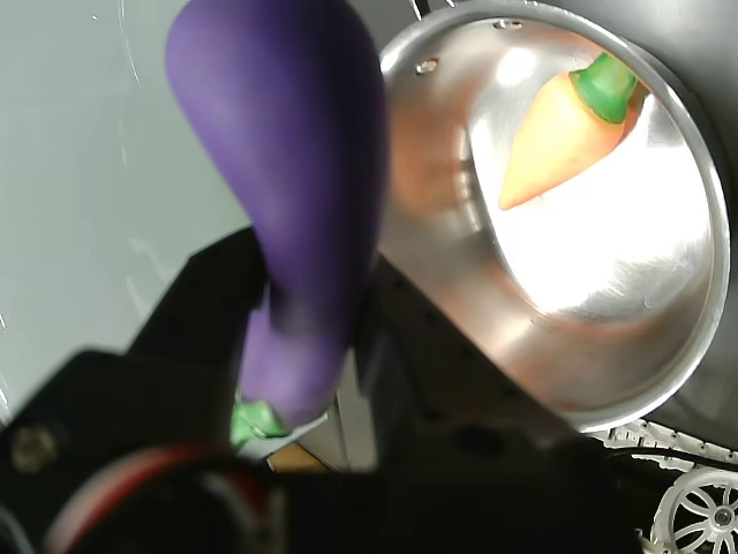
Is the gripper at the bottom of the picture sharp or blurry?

Blurry and dark

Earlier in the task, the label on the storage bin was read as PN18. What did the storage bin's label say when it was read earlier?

The storage bin's label was read as PN18.

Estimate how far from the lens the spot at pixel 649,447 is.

28.6 centimetres

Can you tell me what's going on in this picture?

A dark gripper is holding a purple toy eggplant with a green top next to a shiny round pot. Inside the pot lies an orange toy carrot with a green top. A pale grey surface fills the left side, and part of a white spoked wheel shows at the lower right.

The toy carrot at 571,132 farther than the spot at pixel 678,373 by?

6.4 centimetres

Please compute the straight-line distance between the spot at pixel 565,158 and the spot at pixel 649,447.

21.2 centimetres

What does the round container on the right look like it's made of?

It looks like it's made of shiny metal, probably stainless steel.

